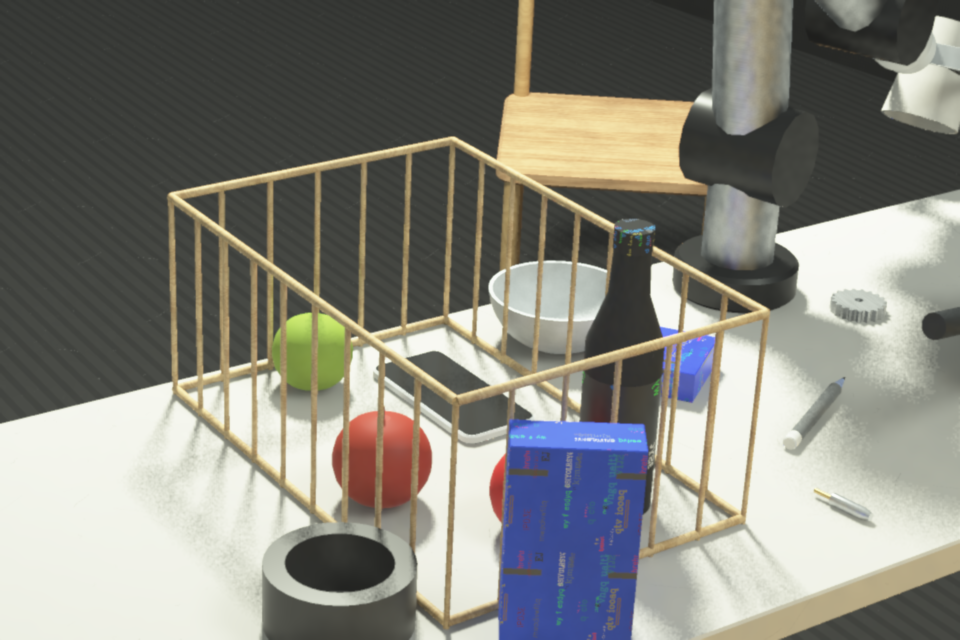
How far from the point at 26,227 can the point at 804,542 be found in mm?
3086

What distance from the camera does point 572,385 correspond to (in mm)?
1758

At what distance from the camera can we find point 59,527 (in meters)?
1.512

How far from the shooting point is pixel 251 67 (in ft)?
17.662

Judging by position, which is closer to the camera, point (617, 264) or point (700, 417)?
point (617, 264)

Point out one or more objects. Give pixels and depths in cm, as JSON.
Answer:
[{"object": "bowl", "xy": [550, 303], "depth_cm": 187.3}, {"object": "marker", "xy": [813, 415], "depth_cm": 170.3}]

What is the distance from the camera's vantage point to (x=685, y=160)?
1891 millimetres

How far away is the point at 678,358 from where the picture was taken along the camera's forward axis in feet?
5.188

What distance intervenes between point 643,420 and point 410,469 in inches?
7.02

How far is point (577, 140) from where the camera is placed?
3656 mm

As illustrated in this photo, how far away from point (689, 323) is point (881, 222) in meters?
0.350

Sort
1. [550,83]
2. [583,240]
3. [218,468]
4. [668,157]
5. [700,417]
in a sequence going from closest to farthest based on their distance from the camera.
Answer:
[218,468] → [700,417] → [668,157] → [583,240] → [550,83]

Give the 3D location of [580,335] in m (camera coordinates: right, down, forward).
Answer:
(0.087, 0.013, 1.771)

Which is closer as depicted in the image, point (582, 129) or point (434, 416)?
point (434, 416)

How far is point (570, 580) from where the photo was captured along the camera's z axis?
53.97 inches

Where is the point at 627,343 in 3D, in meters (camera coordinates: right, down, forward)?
(0.108, 0.017, 1.496)

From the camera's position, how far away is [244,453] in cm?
161.9

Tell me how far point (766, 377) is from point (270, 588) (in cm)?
58.8
